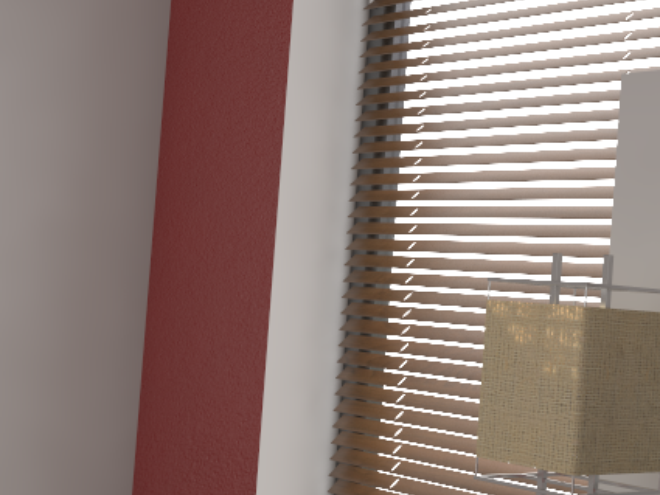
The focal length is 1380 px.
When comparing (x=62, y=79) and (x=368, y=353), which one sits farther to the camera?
(x=62, y=79)

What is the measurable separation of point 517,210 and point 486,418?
86 centimetres

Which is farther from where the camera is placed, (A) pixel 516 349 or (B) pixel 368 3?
(B) pixel 368 3

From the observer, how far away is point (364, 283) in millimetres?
2930

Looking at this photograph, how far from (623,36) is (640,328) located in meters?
0.83

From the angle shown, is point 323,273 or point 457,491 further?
point 323,273

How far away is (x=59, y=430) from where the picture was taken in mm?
3166

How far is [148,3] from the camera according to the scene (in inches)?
129

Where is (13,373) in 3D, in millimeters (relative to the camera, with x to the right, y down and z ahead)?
(-702, 279, 3093)

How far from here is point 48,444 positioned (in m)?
3.15

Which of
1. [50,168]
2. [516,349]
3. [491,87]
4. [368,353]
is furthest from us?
[50,168]

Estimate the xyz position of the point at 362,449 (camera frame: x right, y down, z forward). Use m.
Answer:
(0.07, 0.42, 2.89)

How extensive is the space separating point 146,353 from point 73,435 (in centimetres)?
26

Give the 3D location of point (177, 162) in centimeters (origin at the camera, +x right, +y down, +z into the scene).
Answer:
(-35, -20, 324)

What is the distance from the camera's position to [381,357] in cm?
290

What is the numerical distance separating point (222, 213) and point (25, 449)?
69 cm

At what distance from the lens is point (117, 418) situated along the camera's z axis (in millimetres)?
3256

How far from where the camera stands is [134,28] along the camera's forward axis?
3264mm

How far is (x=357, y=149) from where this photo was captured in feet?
9.82

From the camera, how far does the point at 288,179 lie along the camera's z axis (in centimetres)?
293

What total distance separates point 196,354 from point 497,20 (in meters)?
1.03

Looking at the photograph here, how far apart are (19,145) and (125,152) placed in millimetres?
264

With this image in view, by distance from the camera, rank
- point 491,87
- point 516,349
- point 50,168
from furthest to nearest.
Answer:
1. point 50,168
2. point 491,87
3. point 516,349
